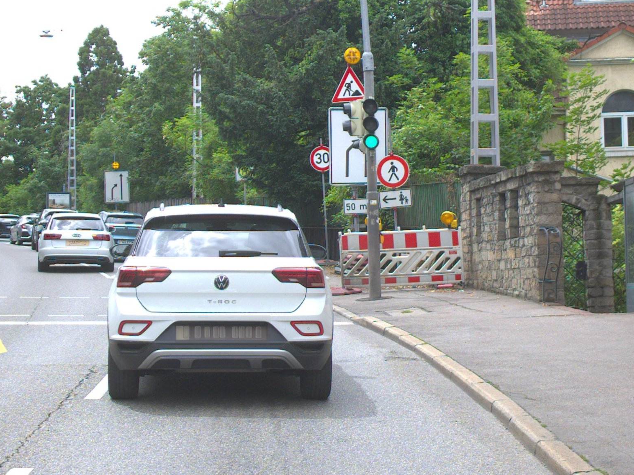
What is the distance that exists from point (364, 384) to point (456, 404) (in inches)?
62.3

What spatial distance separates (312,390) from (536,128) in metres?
20.8

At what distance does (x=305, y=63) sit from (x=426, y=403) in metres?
24.2

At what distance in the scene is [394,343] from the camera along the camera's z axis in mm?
16622

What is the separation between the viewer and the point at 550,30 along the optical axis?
40198mm

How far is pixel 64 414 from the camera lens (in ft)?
35.5

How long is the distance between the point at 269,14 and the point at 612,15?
37.4 feet

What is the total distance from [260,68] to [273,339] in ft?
92.9

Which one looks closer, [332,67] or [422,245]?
[422,245]

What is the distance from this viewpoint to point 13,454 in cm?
910

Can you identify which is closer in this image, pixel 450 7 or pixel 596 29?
pixel 450 7

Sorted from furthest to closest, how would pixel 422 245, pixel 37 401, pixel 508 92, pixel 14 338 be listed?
pixel 508 92 → pixel 422 245 → pixel 14 338 → pixel 37 401

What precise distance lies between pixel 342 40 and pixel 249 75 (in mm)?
4262

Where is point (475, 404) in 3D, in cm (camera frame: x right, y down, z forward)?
(129, 135, 1141)

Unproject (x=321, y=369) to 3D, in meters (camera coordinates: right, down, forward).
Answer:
(0.03, 0.95, 10.17)

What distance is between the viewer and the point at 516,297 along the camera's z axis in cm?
2164

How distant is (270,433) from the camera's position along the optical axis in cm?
990

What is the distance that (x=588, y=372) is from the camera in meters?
12.5

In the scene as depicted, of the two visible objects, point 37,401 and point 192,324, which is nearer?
point 192,324

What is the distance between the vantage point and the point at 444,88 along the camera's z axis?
94.8ft

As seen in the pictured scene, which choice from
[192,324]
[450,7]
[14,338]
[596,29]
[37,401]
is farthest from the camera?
[596,29]

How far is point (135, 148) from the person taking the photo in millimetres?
69530

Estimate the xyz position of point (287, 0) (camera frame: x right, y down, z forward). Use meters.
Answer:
(-0.74, -5.86, 34.84)
